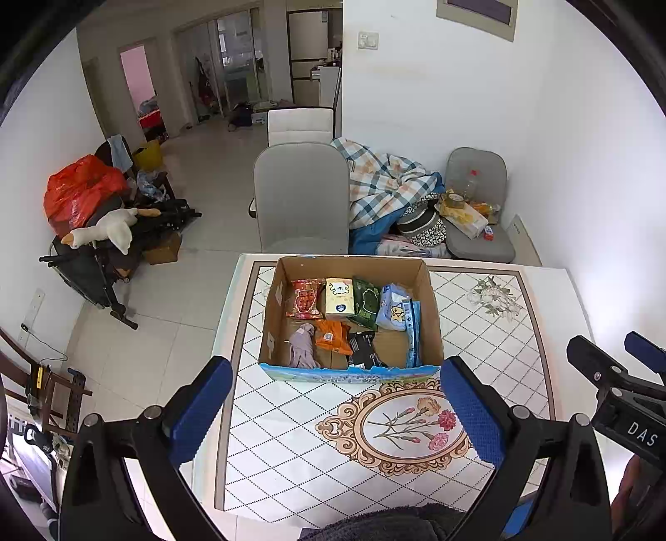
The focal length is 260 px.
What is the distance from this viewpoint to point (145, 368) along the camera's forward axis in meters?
1.164

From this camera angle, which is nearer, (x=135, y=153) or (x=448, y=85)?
(x=448, y=85)

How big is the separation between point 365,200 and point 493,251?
690mm

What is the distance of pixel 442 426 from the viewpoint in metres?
0.441

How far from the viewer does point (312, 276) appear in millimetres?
606

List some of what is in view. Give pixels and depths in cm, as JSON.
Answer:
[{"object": "table", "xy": [291, 437], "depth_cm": 43.9}, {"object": "cardboard box", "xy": [433, 316], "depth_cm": 48.1}, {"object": "red packet", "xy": [306, 298], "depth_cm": 58.1}, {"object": "mauve glove", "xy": [302, 346], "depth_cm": 50.1}, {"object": "orange packet", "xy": [331, 335], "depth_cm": 50.3}, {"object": "green pouch", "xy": [366, 302], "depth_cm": 55.2}]

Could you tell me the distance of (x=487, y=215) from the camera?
1.208 meters

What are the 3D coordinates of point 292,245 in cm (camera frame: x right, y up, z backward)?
(-18.5, 16.4, -109.6)

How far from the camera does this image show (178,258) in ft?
5.401

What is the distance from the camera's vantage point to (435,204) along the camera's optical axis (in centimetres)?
121.4

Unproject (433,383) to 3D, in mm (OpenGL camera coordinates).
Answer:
(217, -220, -499)

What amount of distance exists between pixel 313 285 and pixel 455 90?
1125 mm

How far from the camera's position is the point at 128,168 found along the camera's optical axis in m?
1.511

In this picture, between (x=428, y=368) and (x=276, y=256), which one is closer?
(x=428, y=368)

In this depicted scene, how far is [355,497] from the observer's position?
36.3 cm

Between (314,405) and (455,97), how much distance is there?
1.344m

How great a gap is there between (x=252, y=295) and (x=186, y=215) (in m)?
1.573

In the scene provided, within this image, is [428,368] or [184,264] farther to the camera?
[184,264]
